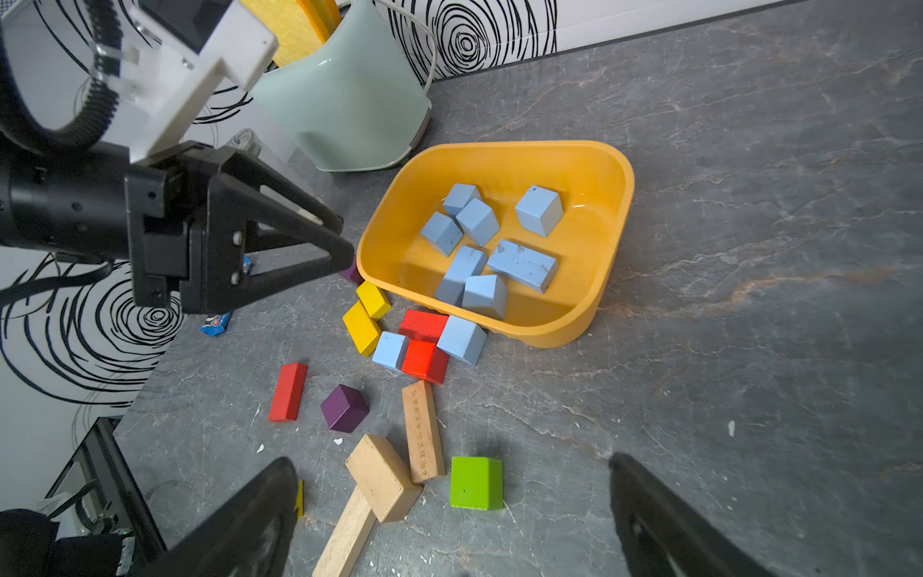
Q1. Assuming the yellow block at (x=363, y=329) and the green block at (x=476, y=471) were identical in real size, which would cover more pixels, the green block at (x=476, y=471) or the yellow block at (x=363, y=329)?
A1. The green block

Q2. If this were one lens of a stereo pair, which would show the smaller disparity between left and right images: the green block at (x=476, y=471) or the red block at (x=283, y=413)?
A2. The red block

